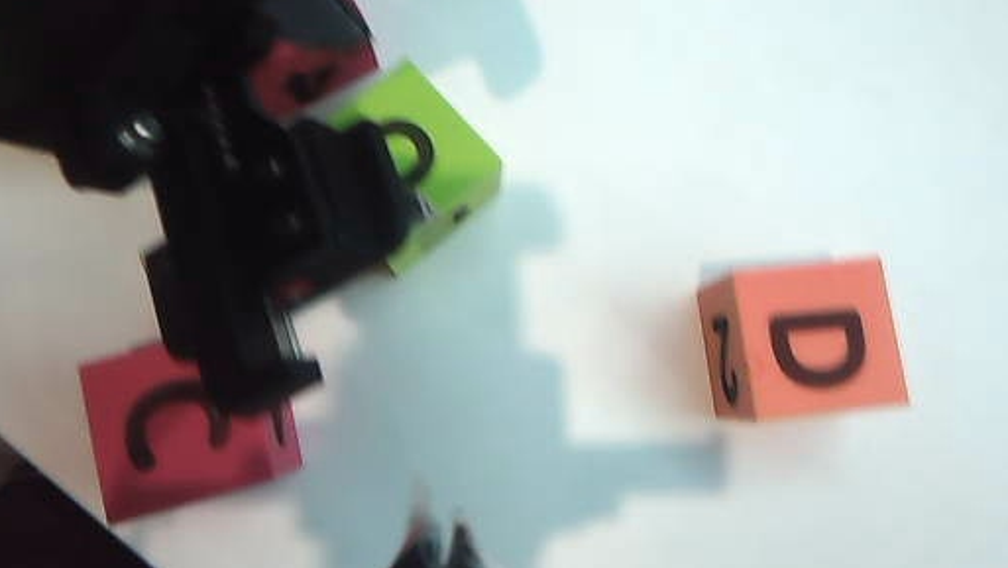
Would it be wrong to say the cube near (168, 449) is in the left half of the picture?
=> no
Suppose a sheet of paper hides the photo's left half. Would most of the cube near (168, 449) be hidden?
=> yes
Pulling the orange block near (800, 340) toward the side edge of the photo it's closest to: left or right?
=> right
